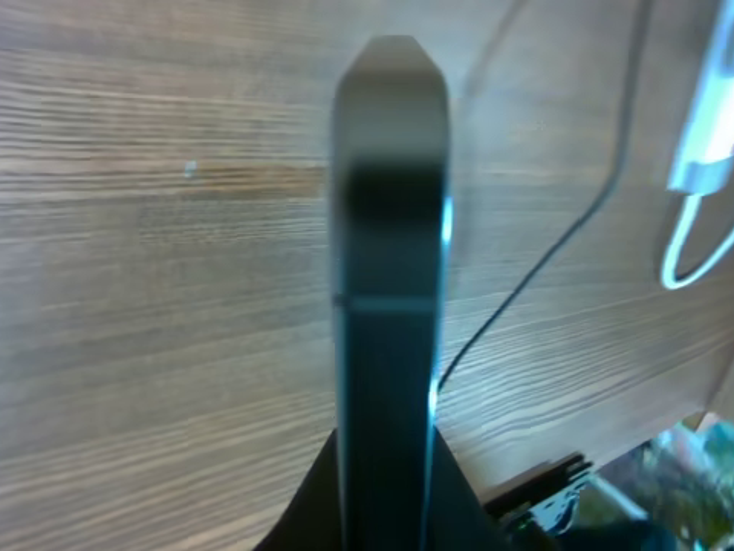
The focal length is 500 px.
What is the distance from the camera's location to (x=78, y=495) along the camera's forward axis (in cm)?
25.7

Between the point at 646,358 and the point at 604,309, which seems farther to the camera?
the point at 646,358

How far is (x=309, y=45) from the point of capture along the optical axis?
22.3 cm

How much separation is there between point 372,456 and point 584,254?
0.40 m

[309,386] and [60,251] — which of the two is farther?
[309,386]

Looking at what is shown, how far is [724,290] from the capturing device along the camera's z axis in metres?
0.62

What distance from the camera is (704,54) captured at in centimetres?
38.4

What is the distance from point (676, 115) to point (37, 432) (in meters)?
0.49

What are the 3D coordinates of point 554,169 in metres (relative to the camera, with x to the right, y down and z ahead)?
(0.133, -0.076, 0.347)

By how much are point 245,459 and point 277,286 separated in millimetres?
118

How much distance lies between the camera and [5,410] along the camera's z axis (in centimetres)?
22.0

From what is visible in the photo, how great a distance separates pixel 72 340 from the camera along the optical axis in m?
0.22

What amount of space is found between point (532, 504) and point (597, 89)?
1.391ft

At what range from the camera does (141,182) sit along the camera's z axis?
0.691 feet

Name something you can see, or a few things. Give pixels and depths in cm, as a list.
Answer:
- phone (392, 276): 5.2 cm

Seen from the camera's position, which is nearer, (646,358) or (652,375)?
(646,358)

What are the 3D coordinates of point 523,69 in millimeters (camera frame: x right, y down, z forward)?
(94, -124, 294)

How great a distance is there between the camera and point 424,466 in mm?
61
